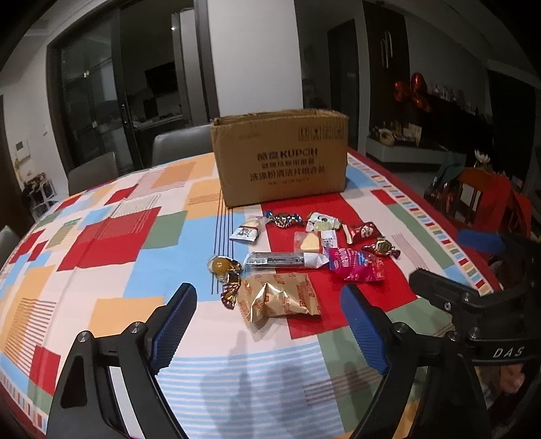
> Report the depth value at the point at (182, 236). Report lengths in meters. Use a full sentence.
Looking through the camera, the point at (182, 236) is about 0.326 m away.
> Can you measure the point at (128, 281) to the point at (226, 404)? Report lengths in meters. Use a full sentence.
The vector from the point at (128, 281) to the point at (226, 404) has a length of 0.219 m.
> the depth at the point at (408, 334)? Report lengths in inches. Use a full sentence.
The distance between the lens and the point at (408, 334) is 2.5 in.
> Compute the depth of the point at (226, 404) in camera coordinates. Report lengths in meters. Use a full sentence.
The z-distance from the camera to the point at (226, 404) is 0.131 m.
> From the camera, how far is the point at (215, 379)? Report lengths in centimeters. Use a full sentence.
The distance between the lens and the point at (215, 379) is 15.0 cm.
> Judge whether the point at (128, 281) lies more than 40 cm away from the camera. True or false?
false
